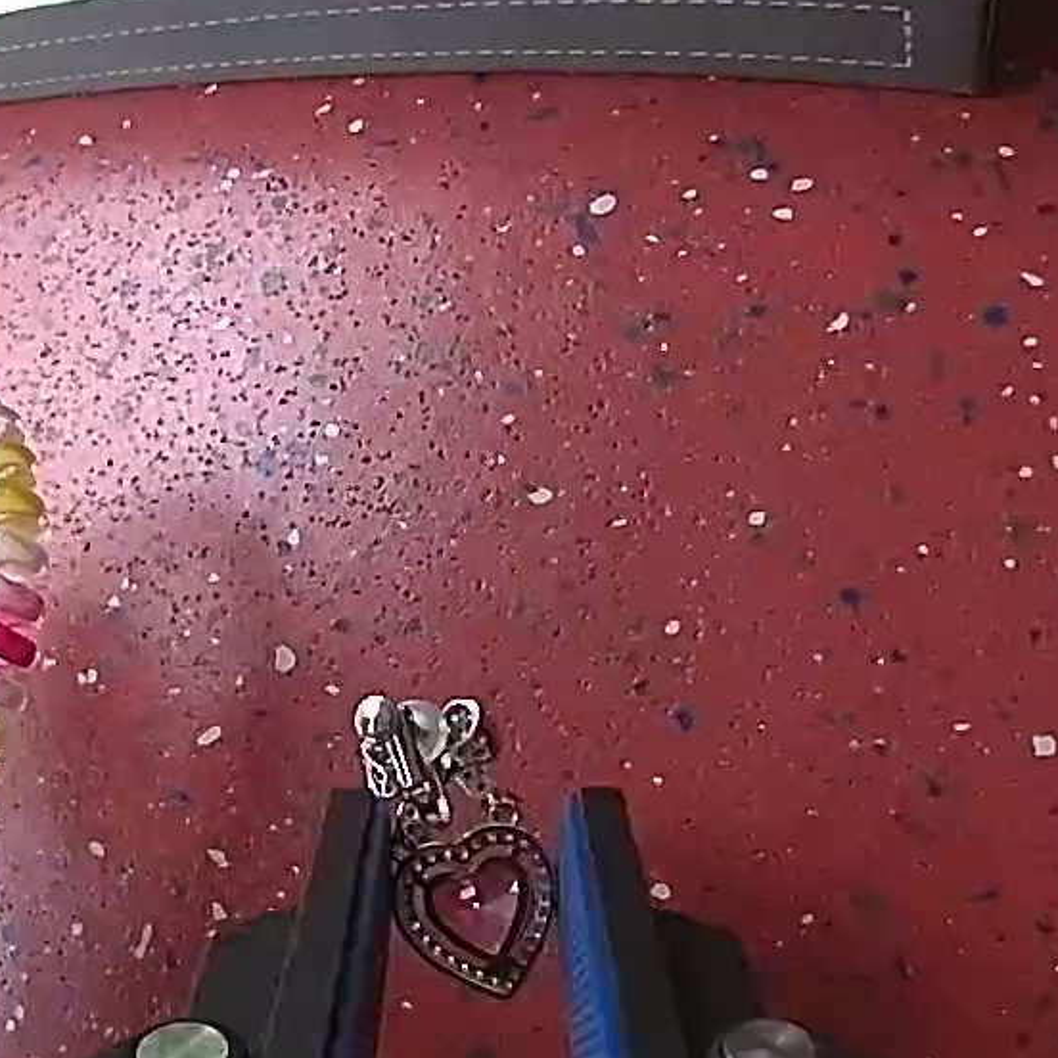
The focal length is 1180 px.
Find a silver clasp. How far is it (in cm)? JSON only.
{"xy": [418, 736], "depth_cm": 12.7}
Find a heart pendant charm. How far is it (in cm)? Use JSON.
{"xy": [476, 892], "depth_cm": 12.2}
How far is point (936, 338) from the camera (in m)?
0.16
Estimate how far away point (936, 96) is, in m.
0.16
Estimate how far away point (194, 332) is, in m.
0.20
